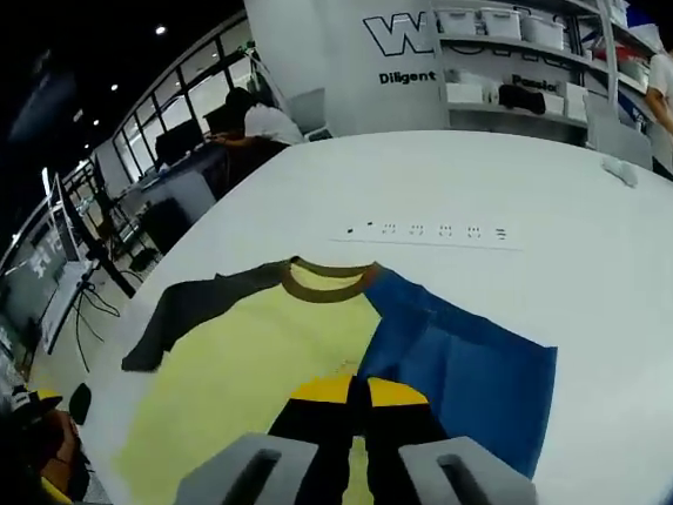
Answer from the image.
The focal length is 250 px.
> Compare point (399,153) with point (402,389): which one is closer to the camera?
point (402,389)
> Compare point (269,358) with point (516,389): which one is closer to the camera?
point (516,389)
> Compare point (503,424) with point (344,275): which one is closer to the camera?
point (503,424)
> Along the viewing direction, how far away is point (187,410)?
20.3 cm
> distance point (344,275) and point (516,389)
23.3 cm
